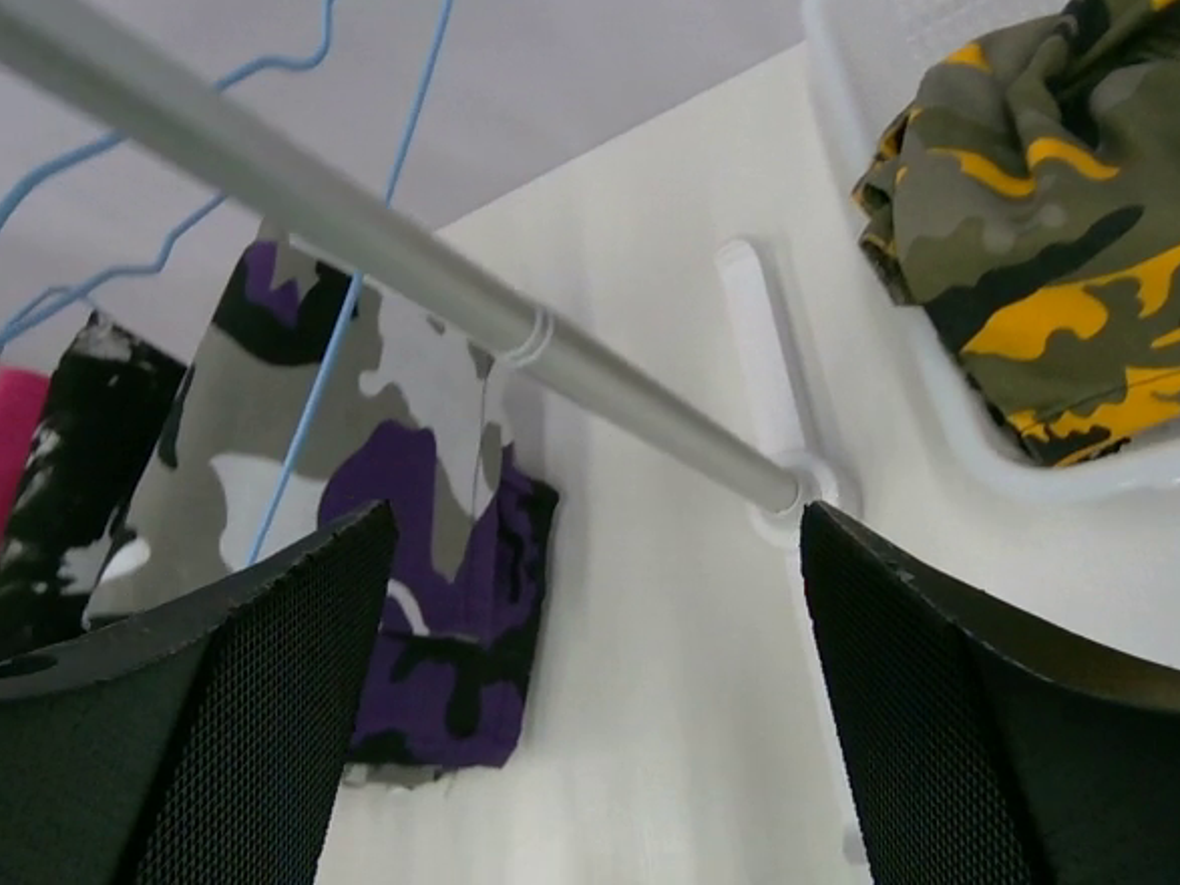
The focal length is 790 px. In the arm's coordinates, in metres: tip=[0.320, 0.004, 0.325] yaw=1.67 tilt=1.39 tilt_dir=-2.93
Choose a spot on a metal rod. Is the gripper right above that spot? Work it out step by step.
Metal rod: at (29, 21)
Going straight down, the gripper lands at: (928, 704)
Error right in the image: about -0.064 m
Error up in the image: about 0.077 m
Image right, in the arm's axes = (cos(yaw), sin(yaw)) = (cos(1.67), sin(1.67)) = (-0.099, 0.995)
Image up, in the arm's axes = (-sin(yaw), cos(yaw)) = (-0.995, -0.099)
Move = error right * image right + error up * image up = -0.064 * (-0.099, 0.995) + 0.077 * (-0.995, -0.099) = (-0.070, -0.071) m
Target = tip + move = (0.320, 0.004) + (-0.070, -0.071) = (0.250, -0.067) m
Distance to move = sqrt((-0.070)^2 + (-0.071)^2) = 0.100 m
Lined up (within 0.02 m)? 0.100 >= 0.02, so no
